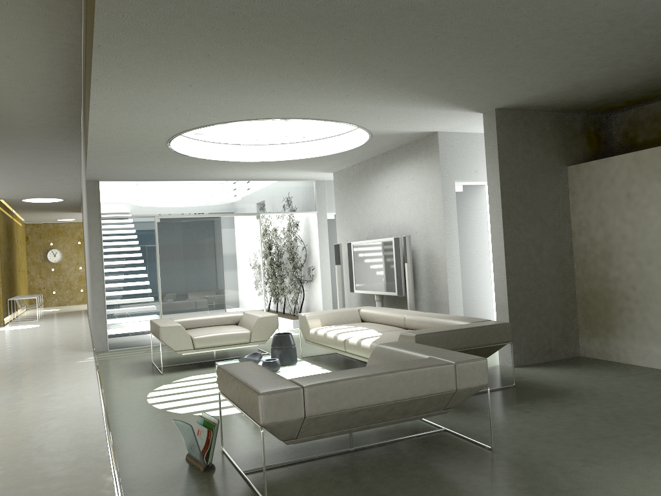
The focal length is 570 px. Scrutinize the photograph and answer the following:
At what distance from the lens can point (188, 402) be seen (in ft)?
17.4

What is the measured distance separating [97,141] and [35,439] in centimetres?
332

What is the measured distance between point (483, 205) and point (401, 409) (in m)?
4.54

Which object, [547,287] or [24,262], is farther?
[24,262]

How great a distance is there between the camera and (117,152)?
277 inches

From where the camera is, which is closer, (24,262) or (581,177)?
(581,177)

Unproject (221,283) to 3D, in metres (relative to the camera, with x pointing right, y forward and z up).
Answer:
(-1.86, 9.78, -0.60)

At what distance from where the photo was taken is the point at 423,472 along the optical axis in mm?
3258

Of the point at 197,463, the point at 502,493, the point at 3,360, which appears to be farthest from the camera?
the point at 3,360

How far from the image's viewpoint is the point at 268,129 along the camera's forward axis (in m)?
7.48

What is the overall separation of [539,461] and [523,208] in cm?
333

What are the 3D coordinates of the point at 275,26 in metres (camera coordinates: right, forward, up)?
(-0.34, 3.54, 1.37)

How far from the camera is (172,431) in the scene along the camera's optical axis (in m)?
4.39

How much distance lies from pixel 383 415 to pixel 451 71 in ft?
9.26

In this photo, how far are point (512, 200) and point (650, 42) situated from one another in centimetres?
209

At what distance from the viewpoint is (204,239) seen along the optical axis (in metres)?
9.69

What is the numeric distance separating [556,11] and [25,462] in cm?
455

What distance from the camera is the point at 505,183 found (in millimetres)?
5996

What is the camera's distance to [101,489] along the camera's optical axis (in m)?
3.29

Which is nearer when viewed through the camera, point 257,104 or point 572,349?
point 257,104

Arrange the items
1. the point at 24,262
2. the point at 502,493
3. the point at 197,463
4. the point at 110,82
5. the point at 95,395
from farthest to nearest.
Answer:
the point at 24,262
the point at 95,395
the point at 110,82
the point at 197,463
the point at 502,493

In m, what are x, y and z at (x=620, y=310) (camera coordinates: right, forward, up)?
(2.94, 5.82, -0.64)

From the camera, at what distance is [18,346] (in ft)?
33.9
